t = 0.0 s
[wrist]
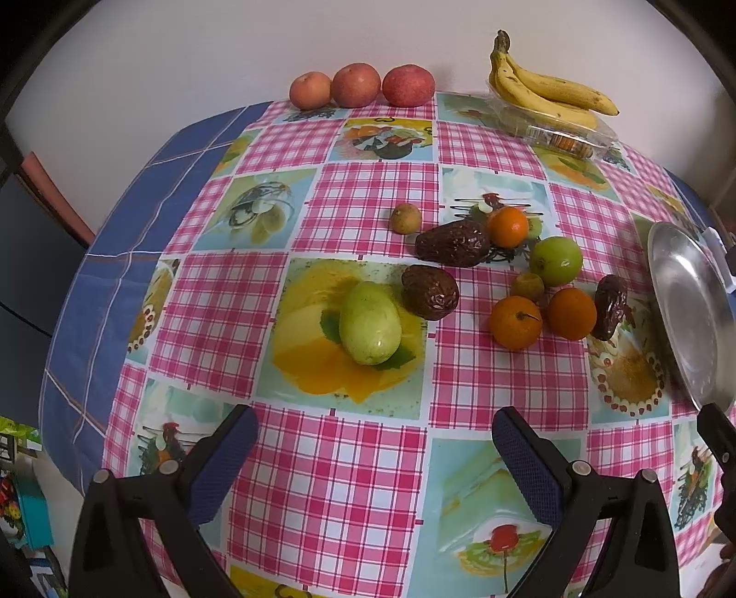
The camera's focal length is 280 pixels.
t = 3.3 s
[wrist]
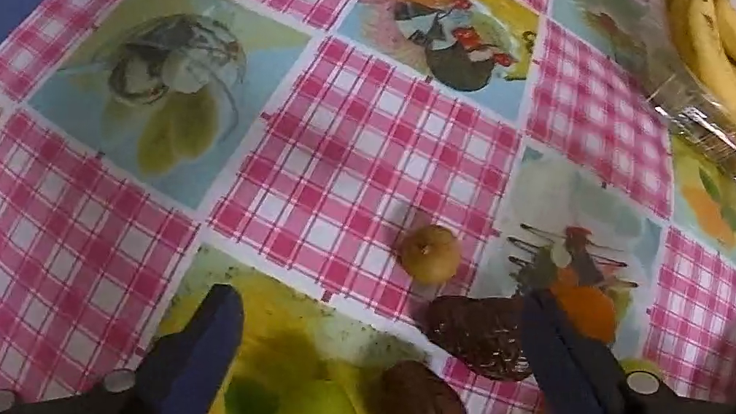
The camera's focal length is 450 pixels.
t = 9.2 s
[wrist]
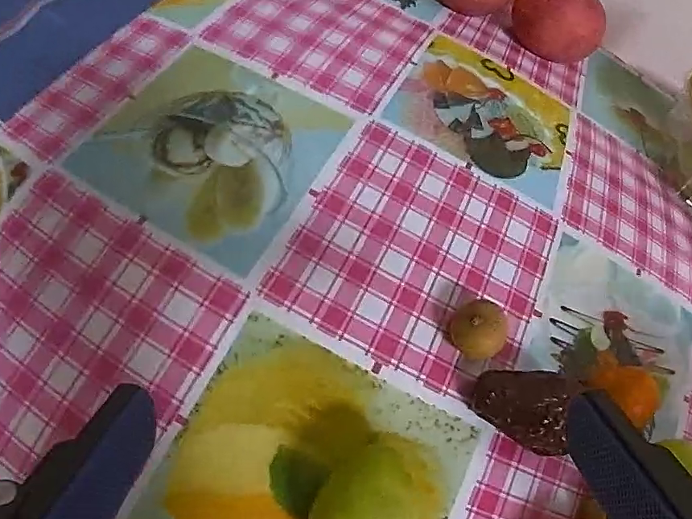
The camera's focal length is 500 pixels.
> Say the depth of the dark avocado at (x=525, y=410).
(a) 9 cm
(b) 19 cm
b
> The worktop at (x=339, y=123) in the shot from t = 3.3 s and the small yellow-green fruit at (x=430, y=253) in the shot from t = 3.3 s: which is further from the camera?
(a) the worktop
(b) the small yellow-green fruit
a
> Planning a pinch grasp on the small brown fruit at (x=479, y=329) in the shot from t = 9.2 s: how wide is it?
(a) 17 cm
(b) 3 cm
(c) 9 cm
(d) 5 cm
b
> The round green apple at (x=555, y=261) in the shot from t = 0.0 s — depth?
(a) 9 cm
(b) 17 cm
b
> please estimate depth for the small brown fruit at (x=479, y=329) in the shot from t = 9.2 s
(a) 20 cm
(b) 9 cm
a
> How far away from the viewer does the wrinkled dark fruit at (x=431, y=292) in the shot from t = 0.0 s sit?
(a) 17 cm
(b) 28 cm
a
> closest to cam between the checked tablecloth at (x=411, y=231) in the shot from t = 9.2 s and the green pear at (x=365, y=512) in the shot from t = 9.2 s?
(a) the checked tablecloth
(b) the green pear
b
